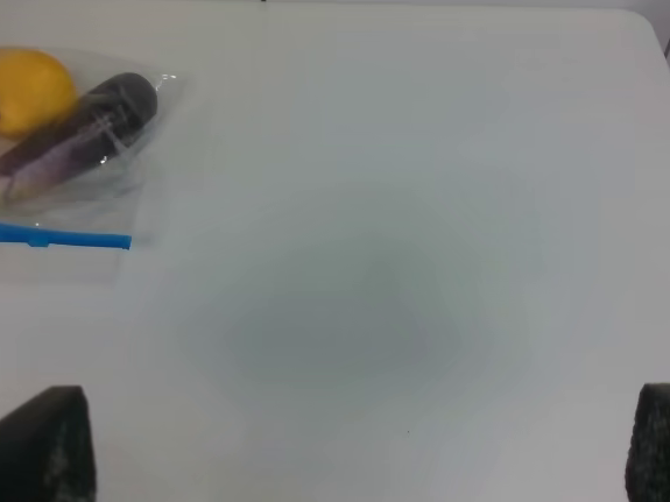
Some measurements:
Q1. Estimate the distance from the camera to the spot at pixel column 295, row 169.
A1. 52.8 cm

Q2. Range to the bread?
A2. Not in frame

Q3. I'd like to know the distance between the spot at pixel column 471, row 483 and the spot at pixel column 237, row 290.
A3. 18.6 cm

